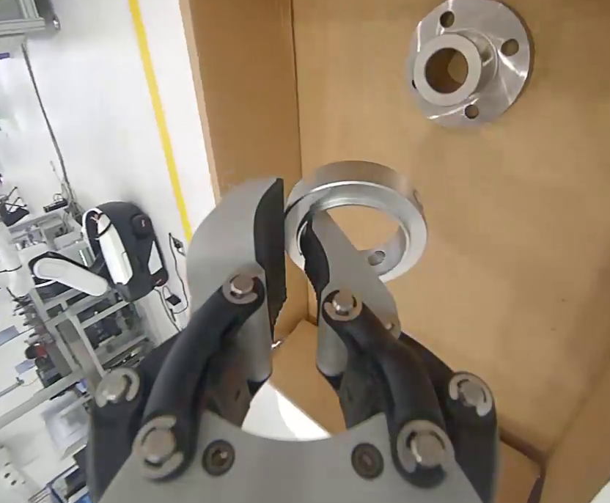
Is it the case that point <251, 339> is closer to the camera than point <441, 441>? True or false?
False.
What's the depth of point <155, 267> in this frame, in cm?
261 cm.
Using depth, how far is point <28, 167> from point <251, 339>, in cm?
637 cm.
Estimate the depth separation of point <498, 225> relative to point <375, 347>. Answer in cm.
10 cm.
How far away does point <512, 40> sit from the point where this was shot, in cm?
14 cm.
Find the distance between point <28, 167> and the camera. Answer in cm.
483 cm.
